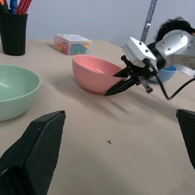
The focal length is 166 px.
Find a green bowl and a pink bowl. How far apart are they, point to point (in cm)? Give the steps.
Green bowl: at (1, 94), depth ~ 30.6 cm
Pink bowl: at (93, 73), depth ~ 33.5 cm
Offset in the image plane ~ 17.6 cm
Depth offset = 33.5 - 30.6 = 2.9 cm
Distance = sqrt(offset in the image plane**2 + depth offset**2) = sqrt(17.6**2 + 2.9**2) = 17.8 cm
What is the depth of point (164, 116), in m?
0.358
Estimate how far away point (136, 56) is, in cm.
29.7
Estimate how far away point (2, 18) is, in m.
0.432
